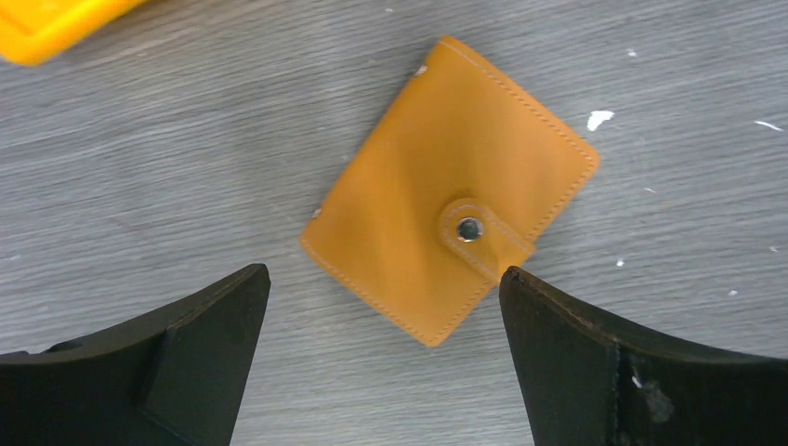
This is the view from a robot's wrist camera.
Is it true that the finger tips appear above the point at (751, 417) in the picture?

Yes.

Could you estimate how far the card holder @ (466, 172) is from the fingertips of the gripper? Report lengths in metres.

0.052m away.

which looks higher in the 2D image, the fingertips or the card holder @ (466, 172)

The card holder @ (466, 172) is higher in the 2D image.

